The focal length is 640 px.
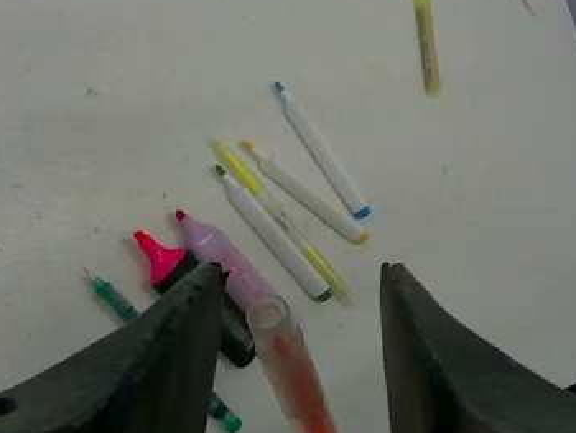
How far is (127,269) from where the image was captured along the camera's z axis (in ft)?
1.17

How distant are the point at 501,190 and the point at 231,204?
0.904ft

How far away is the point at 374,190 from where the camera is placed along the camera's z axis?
0.47 metres

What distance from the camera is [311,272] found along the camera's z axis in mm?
414

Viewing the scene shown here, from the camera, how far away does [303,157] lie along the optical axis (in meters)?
0.44

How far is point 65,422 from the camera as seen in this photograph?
6.7cm

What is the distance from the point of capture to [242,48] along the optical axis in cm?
42.5

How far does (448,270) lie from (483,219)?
0.221 feet

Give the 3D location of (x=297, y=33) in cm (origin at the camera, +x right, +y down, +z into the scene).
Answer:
(0.7, -13.2, 45.5)

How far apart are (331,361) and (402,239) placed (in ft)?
0.36

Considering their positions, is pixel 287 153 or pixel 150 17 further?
pixel 287 153

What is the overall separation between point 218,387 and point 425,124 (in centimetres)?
27.0

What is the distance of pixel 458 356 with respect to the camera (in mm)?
91

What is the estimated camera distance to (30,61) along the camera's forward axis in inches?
13.62

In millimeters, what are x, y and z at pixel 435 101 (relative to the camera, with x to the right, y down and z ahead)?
(125, -97, 530)

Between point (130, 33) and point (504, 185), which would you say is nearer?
point (130, 33)

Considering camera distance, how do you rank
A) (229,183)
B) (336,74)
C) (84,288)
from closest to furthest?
(84,288), (229,183), (336,74)

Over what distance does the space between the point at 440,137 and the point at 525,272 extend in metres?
0.15

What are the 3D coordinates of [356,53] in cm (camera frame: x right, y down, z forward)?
(5.3, -12.6, 48.6)

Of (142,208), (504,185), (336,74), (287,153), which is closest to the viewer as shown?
(142,208)

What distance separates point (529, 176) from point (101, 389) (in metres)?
0.57

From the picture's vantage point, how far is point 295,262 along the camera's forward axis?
0.41m
